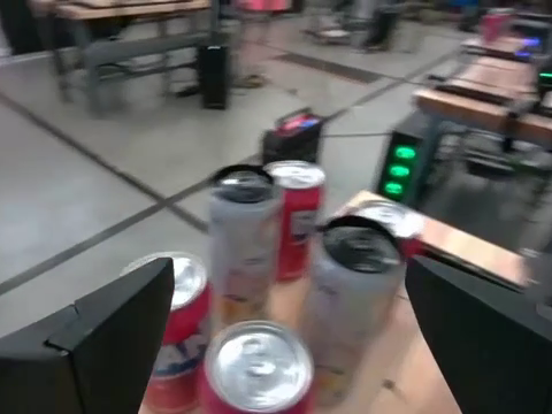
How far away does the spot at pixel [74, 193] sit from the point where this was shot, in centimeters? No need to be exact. 225
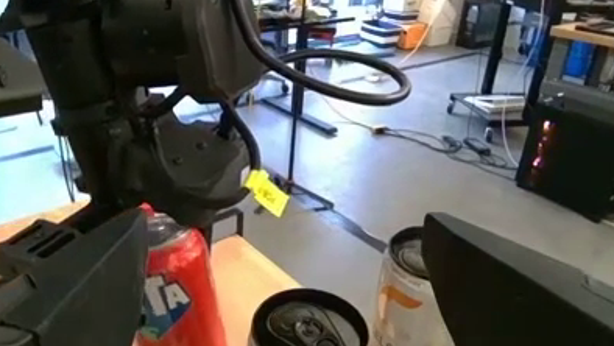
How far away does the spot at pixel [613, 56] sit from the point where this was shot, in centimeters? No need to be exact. 315
